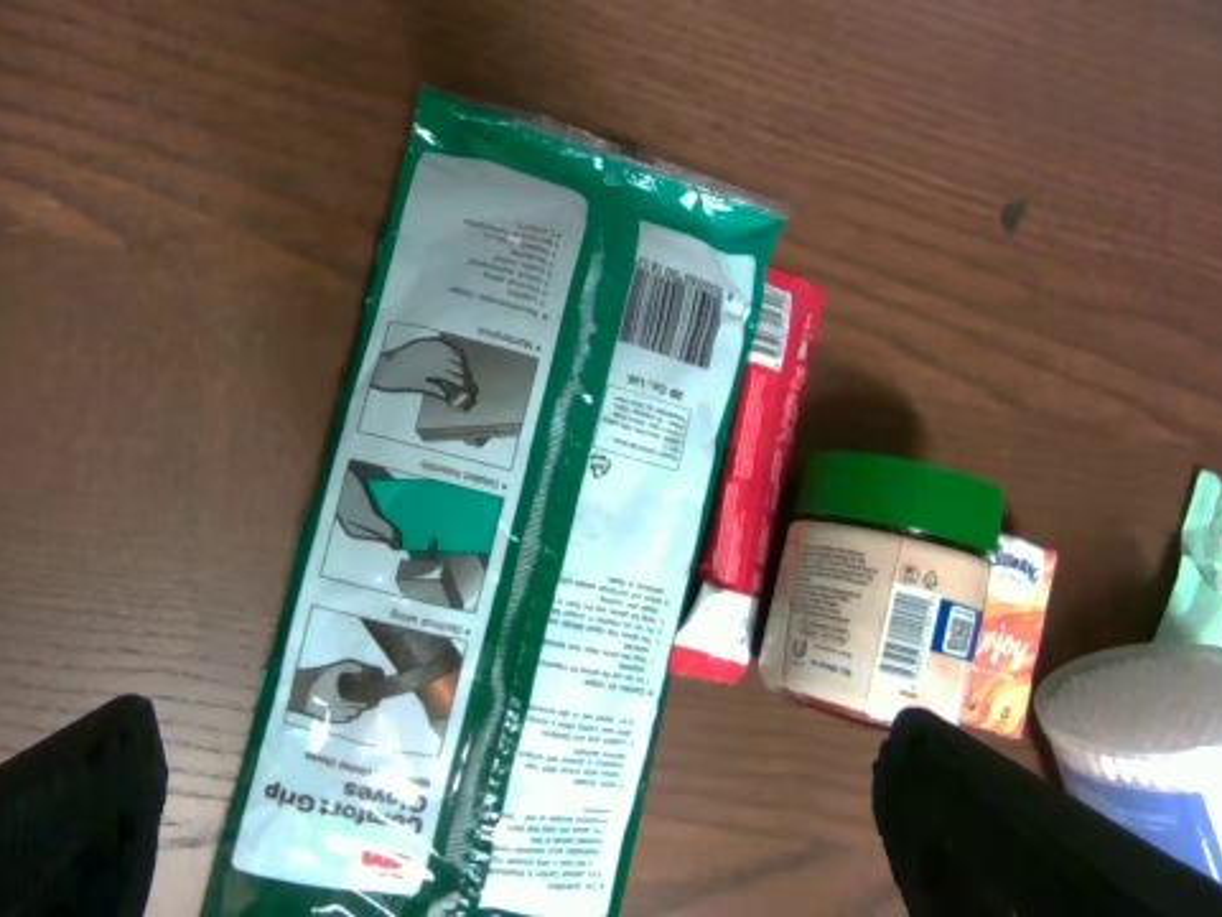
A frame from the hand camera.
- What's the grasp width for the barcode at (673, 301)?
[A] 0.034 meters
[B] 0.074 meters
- A
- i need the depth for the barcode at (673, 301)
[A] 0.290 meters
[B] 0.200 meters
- A
